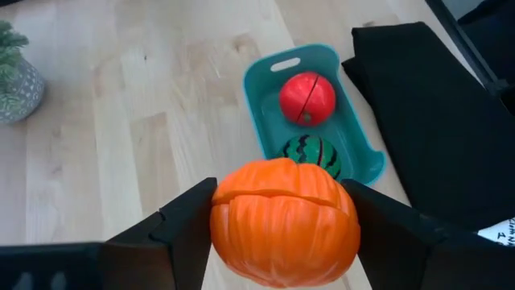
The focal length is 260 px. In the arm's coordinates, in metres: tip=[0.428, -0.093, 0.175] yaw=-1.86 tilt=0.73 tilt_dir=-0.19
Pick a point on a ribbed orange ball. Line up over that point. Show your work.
Ribbed orange ball: pixel (283, 221)
Spot straight below the gripper: (283, 193)
Offset right in the image ~ 0.000 m
Offset up in the image ~ -0.016 m
Image right, in the arm's axes = (cos(yaw), sin(yaw)) = (cos(-1.86), sin(-1.86)) = (-0.285, -0.958)
Image up, in the arm's axes = (-sin(yaw), cos(yaw)) = (0.958, -0.285)
Move = offset right * image right + offset up * image up = 0.000 * (-0.285, -0.958) + (-0.016) * (0.958, -0.285) = (-0.015, 0.005) m
Target = tip + move = (0.428, -0.093) + (-0.015, 0.005) = (0.413, -0.088) m
Length of the move = sqrt((-0.015)**2 + 0.005**2) = 0.016 m
Already lined up (within 0.02 m)? 0.016 < 0.02, so yes
